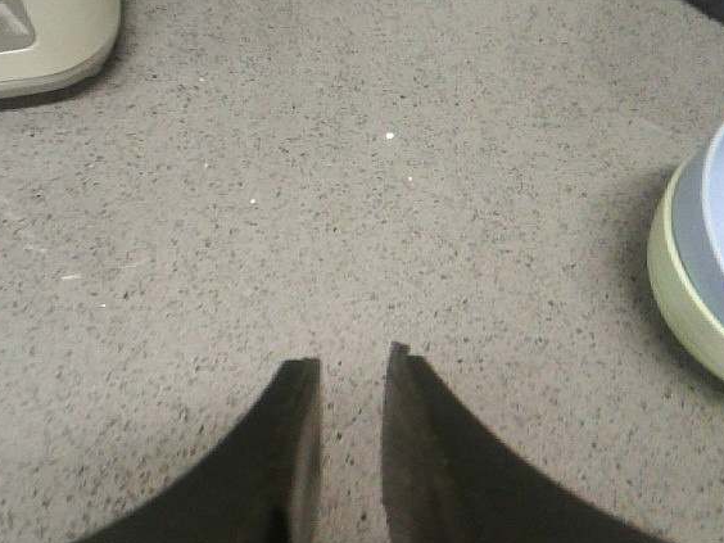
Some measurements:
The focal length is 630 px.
Point (113, 244) is at a depth of 300 mm.
Point (627, 336) appears at a camera distance of 304 mm.
The range from the camera to point (195, 221) is 311 mm.
The distance between the lens and point (582, 411) is 284 mm.
The z-distance from the camera to point (574, 329) is 303 mm.
The vector from point (34, 266) to point (195, 221) has a length of 75 mm.
